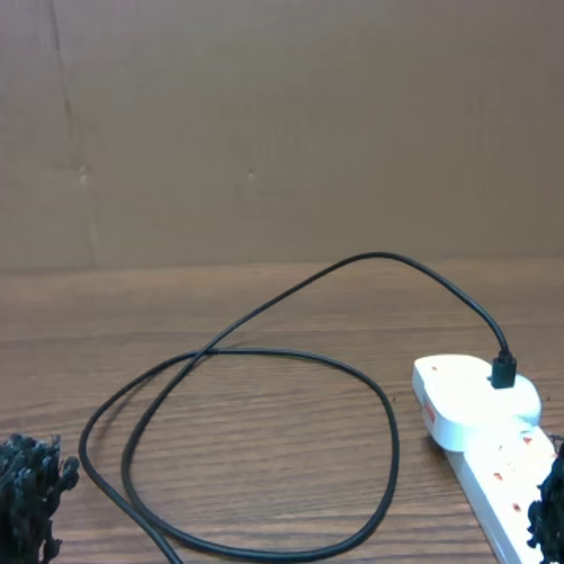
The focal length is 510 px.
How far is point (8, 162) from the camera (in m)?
0.561
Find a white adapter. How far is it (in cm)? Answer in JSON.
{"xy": [480, 417], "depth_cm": 30.6}
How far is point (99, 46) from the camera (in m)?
0.523
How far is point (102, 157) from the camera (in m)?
0.570
